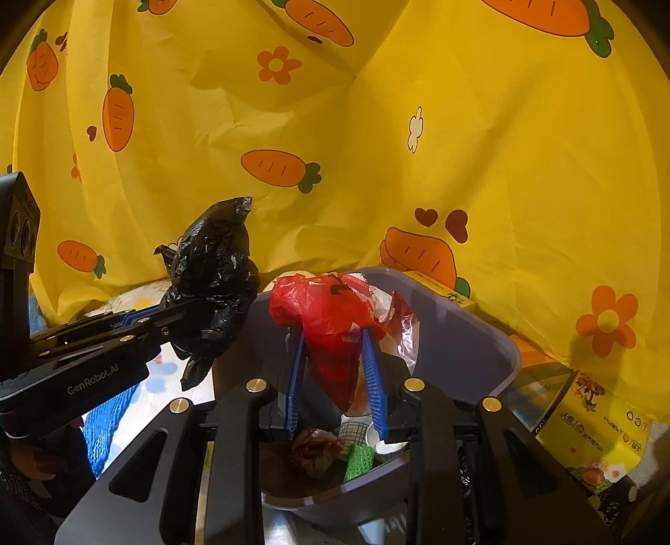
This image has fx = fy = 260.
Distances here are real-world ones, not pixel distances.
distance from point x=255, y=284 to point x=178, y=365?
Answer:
Straight line: 244 mm.
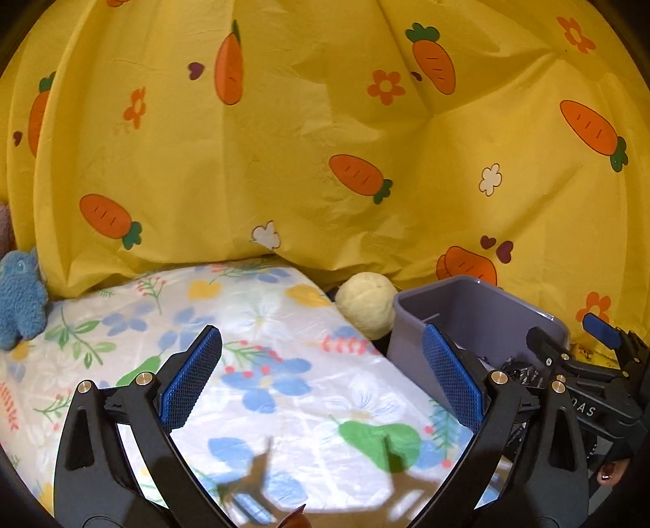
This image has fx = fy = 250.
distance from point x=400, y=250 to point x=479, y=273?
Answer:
Straight line: 221 mm.
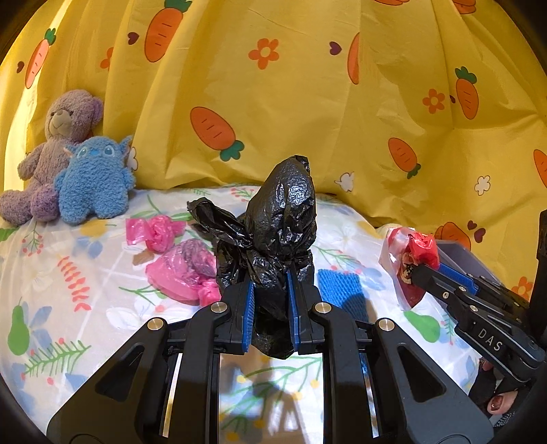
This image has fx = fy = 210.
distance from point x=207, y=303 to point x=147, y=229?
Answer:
Straight line: 136 mm.
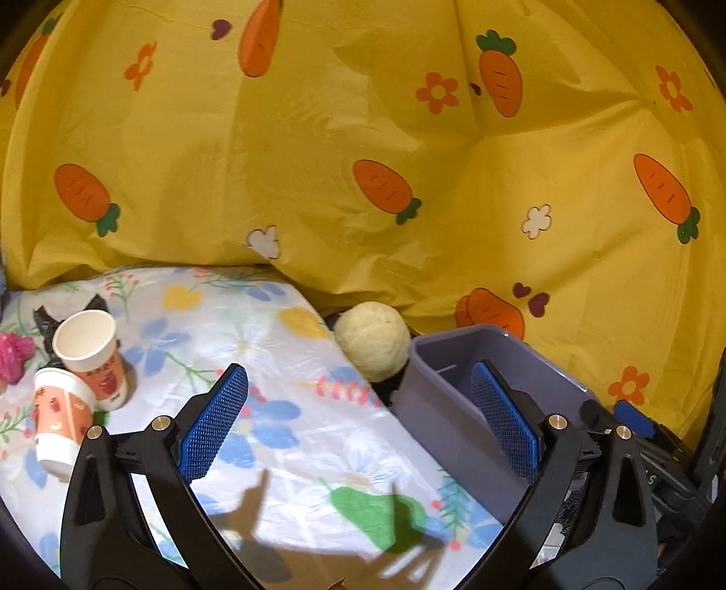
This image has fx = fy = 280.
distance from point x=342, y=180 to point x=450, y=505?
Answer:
Straight line: 497 mm.
